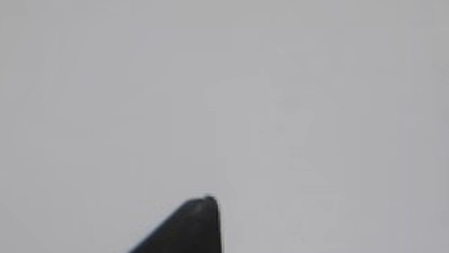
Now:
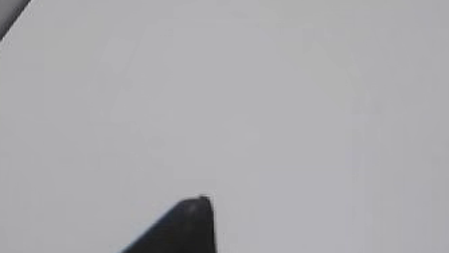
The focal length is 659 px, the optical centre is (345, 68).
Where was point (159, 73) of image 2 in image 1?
[62, 98]
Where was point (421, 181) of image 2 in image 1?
[345, 164]
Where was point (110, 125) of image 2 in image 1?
[16, 159]
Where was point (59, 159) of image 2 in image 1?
out of view
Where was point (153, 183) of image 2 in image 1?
[70, 212]
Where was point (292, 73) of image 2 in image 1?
[203, 77]
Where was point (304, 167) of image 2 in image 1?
[226, 170]
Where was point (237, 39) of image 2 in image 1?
[141, 51]
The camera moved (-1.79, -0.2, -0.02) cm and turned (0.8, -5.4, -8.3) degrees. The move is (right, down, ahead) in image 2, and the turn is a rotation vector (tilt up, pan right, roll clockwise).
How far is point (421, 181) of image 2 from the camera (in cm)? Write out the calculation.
Same point in image 1: (345, 164)
Lens distortion: small
With the camera's turn undone = (345, 164) rotated by (-0.8, 5.4, 8.3) degrees = (392, 177)
Parallax in x = 392 - 421 = -29 px
Pixels from centre = 392 - 345 = 47 px
Depth = (focal length * move right - pixels from centre * move ahead) / parallax = (659 * (-1.79) - 47 * (-0.02)) / (-29) = (-1179.61 - (-0.94)) / (-29) = -1178.67 / (-29) = 40.6 cm
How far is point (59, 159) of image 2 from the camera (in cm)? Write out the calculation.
Same point in image 1: out of view, so can't triangulate
Estimated depth ~ 40.1 cm
